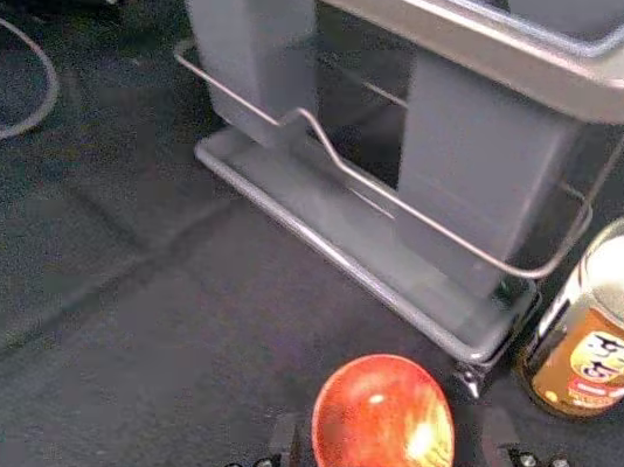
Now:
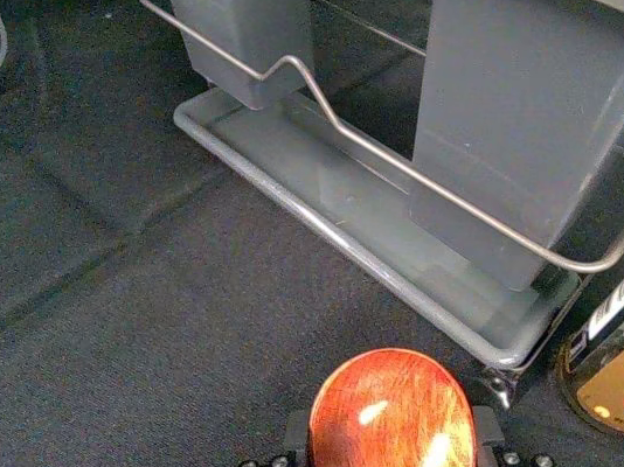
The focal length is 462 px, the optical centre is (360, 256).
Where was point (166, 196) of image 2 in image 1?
[187, 219]
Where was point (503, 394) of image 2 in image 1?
[472, 385]
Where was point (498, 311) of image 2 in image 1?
[470, 316]
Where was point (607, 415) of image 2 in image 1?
[555, 398]
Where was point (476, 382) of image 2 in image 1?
[451, 376]
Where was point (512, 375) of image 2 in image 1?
[480, 369]
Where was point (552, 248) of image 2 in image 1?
[506, 260]
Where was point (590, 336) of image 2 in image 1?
[540, 334]
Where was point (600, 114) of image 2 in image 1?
[529, 162]
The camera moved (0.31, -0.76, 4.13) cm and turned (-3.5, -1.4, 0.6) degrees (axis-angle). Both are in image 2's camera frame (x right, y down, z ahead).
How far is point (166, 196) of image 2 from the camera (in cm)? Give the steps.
Match in image 1: (187, 219)
Lens distortion: small
Without the rotation = (187, 219) rotated by (3.5, 1.4, -0.6) degrees = (198, 193)
Disparity in x = 198 - 166 = 32 px
Pixels from centre = 198 - 360 = -162 px
Depth = (focal length * move right - pixels from centre * move ahead) / disparity = (462 * 0.31 - (-162) * 4.13) / 32 = (143.22 - (-669.06)) / 32 = 812.28 / 32 = 25.4 cm
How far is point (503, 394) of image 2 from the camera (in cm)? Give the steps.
Match in image 1: (472, 385)
Lens distortion: small
Without the rotation = (472, 385) rotated by (3.5, 1.4, -0.6) degrees = (483, 355)
Disparity in y = 355 - 394 = -39 px
Pixels from centre = 355 - 256 = 99 px
Depth = (focal length * move down - pixels from centre * move ahead) / disparity = (462 * (-0.76) - 99 * 4.13) / (-39) = (-351.12 - 408.87) / (-39) = -759.99 / (-39) = 19.5 cm
